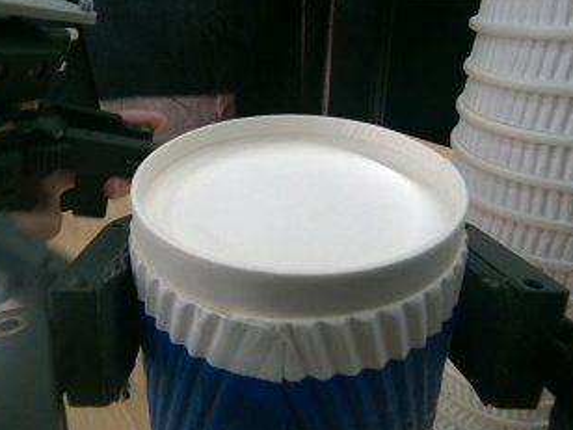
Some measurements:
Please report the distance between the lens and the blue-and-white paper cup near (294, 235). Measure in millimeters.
68 millimeters

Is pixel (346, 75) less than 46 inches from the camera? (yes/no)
No

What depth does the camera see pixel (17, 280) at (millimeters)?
106 millimeters

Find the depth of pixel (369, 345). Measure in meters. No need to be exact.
0.06 meters

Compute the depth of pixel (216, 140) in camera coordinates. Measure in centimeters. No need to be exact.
10 centimeters

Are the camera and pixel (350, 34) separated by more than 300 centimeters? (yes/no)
No

